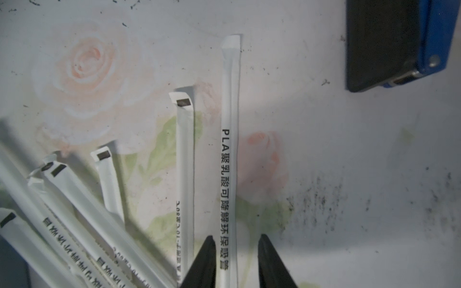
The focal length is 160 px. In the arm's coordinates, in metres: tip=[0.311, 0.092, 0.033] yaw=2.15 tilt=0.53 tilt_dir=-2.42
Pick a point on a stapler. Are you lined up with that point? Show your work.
Stapler: pixel (399, 32)
Spot straight below the gripper: (236, 225)
Offset right in the image ~ 0.092 m
Offset up in the image ~ 0.112 m
Image right, in the arm's axes = (cos(yaw), sin(yaw)) = (cos(2.15), sin(2.15)) = (-0.547, 0.837)
Image up, in the arm's axes = (-sin(yaw), cos(yaw)) = (-0.837, -0.547)
Move = offset right * image right + offset up * image up = 0.092 * (-0.547, 0.837) + 0.112 * (-0.837, -0.547) = (-0.144, 0.016) m
Goal = tip + move = (0.311, 0.092) + (-0.144, 0.016) = (0.167, 0.108) m
Distance to move = sqrt((-0.144)**2 + 0.016**2) = 0.145 m
Lined up (within 0.02 m)? 0.145 >= 0.02, so no
